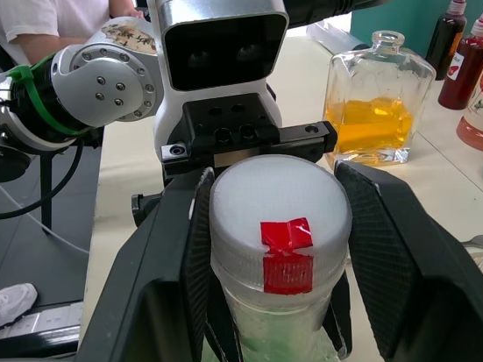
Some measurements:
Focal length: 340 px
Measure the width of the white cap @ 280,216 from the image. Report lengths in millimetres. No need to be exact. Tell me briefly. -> Probably around 33 mm.
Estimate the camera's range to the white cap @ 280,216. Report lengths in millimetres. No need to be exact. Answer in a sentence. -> The depth is 83 mm.
